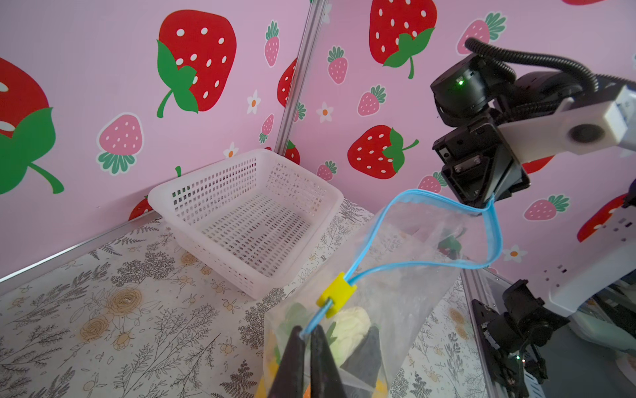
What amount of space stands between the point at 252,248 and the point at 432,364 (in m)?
0.41

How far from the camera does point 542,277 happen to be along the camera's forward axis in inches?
16.75

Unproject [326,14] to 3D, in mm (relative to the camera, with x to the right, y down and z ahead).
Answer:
(54, -544, 665)

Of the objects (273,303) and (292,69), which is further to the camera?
(292,69)

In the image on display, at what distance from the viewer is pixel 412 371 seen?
397mm

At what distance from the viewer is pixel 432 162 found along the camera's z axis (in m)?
0.70

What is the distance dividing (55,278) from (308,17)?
80.5 cm

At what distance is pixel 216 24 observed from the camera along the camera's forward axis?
42.4cm

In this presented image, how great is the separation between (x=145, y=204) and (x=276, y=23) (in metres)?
0.52

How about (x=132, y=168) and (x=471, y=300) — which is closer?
(x=132, y=168)

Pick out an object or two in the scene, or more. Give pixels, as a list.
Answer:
- zipper (426, 264)

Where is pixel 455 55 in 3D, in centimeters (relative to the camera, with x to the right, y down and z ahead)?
(38.7, -37.8, 58.5)

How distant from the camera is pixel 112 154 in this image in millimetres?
366

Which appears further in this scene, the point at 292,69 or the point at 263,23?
the point at 292,69

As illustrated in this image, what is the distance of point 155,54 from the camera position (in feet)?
1.17

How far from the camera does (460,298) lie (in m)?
0.59

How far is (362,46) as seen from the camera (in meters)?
0.66

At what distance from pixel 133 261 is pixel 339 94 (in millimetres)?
691
